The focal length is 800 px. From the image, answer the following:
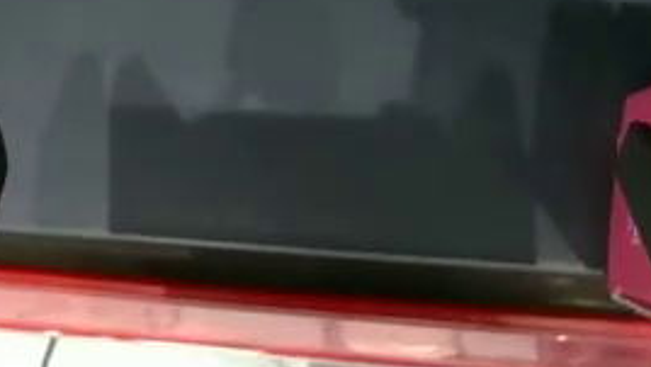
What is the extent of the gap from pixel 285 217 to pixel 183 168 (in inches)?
1.02

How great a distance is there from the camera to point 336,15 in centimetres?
18.0

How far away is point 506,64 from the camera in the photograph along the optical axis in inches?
7.08

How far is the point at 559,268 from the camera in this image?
0.586 ft

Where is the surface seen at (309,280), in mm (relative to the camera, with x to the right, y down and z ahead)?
(-4, 22, 182)

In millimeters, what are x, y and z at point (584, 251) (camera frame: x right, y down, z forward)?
(56, 15, 179)

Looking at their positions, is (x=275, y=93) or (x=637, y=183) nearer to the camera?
(x=637, y=183)

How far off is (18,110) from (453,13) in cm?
10.2

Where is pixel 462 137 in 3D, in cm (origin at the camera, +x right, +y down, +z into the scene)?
(3.0, -1.0, 18.0)

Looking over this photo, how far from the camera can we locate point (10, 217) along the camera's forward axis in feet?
0.591

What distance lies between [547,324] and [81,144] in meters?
0.112

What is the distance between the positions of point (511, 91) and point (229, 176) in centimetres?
6.6

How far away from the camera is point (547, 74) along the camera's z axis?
18.0cm

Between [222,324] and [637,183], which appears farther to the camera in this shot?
[222,324]

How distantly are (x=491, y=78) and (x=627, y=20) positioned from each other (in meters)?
0.032

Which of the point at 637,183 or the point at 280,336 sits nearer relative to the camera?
the point at 637,183

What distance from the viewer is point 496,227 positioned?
179 millimetres

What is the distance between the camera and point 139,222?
180 mm

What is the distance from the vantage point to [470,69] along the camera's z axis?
0.590 feet

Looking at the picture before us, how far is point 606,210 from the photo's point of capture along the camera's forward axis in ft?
0.588

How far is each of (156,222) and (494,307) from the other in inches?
3.09
